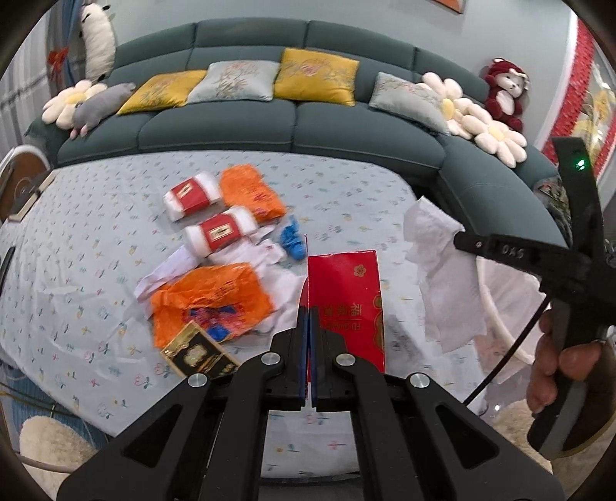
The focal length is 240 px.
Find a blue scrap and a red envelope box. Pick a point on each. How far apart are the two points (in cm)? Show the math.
Blue scrap: pixel (292, 239), depth ≈ 33.7 cm
Red envelope box: pixel (346, 292), depth ≈ 14.5 cm
Difference across the image ≈ 6.3 cm
Depth difference = 33.7 - 14.5 = 19.2 cm
Distance = sqrt(difference across the image^2 + depth difference^2) = sqrt(6.3^2 + 19.2^2) = 20.2 cm
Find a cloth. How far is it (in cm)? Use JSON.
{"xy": [442, 278], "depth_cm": 21.1}
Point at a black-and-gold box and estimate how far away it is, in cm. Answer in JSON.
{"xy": [196, 354], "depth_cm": 21.2}
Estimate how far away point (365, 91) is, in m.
1.12
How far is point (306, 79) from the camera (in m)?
0.95
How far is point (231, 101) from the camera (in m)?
0.88
